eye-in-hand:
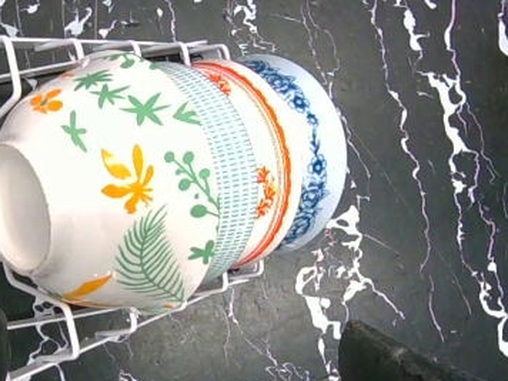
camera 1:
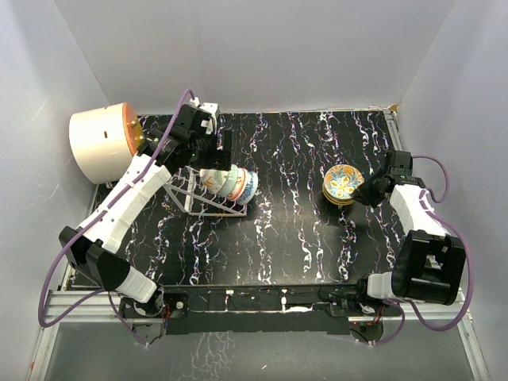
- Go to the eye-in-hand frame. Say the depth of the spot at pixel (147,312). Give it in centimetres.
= 24.5
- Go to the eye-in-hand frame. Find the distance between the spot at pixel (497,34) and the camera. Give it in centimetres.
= 44.4
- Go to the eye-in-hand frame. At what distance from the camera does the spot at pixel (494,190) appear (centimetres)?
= 44.8
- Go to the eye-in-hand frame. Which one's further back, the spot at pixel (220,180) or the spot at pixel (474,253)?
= spot at pixel (474,253)
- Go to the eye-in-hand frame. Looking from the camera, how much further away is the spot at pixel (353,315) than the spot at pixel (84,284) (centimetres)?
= 21.1
